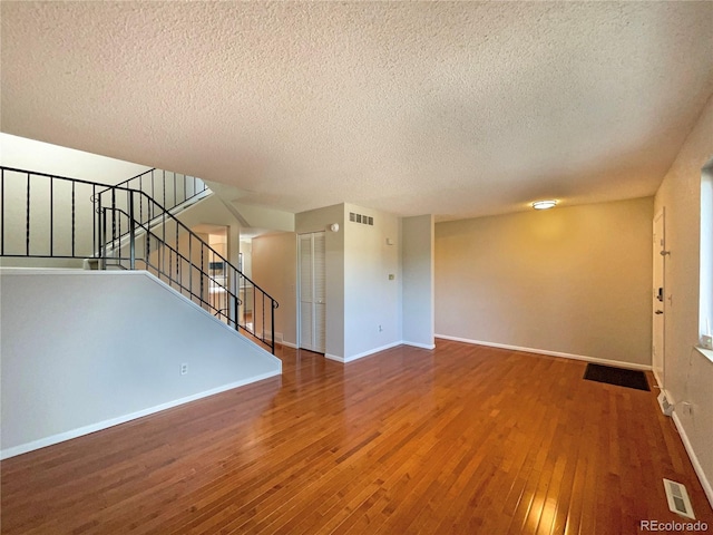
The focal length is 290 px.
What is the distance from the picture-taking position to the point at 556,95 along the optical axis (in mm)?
1771

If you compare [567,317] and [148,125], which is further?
[567,317]

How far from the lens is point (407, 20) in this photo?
4.10 feet

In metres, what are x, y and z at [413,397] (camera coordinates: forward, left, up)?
(3.36, -0.66, -1.49)

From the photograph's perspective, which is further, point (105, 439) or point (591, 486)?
point (105, 439)

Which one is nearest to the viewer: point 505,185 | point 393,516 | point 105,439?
point 393,516

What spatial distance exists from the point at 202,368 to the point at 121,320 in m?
0.99

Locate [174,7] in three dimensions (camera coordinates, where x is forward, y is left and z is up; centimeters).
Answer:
(118, 73, 105)

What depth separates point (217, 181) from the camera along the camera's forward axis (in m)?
3.43

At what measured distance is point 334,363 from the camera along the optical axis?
15.1ft

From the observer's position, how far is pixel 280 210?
5160mm

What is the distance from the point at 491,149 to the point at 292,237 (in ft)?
12.7

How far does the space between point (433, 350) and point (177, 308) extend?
4139 mm

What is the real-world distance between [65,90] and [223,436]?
271cm

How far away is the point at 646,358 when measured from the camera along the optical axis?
166 inches

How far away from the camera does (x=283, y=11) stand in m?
1.20

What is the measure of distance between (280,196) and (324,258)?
1.33 meters

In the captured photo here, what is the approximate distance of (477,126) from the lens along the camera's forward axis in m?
2.16

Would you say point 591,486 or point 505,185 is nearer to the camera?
point 591,486

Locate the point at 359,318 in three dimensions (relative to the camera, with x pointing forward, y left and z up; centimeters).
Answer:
(495, -5, -85)

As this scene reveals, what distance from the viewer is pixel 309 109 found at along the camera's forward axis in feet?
6.32

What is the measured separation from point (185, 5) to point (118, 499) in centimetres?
274

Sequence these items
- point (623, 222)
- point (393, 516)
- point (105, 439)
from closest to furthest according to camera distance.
point (393, 516) < point (105, 439) < point (623, 222)
